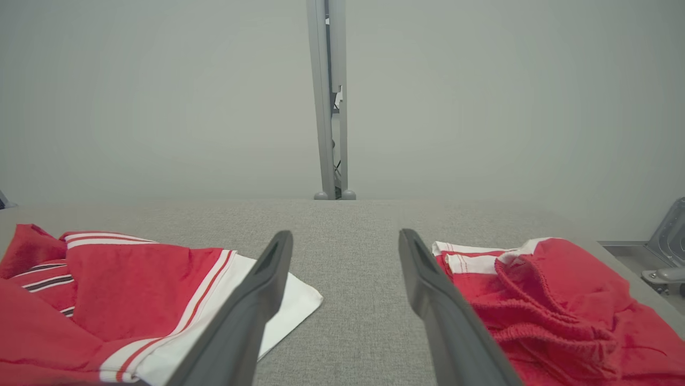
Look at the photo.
Find the distance between the surface at (153,271) and the camera. Answer in millimeters.
230 mm.

What distance is the surface at (146,39) from the camera at, in millimeters?
559 mm.

Depth of the surface at (371,358) from the viewer, in millimeters?
189 mm.

Give the depth of the surface at (305,187) relative to the camera. Answer in millimeters.
728 mm.

Which is closest to the camera between the surface at (387,89) and the surface at (579,314)?
The surface at (579,314).

How long would a straight line from the surface at (371,358) to the surface at (587,311) be, in millimeters?
161 mm.

What's the camera depth reading for the surface at (587,311), in millimeters?
183 mm.

Give the 3D distance separating the surface at (305,187) and the surface at (153,271). Answer in millimeters.
510 mm.

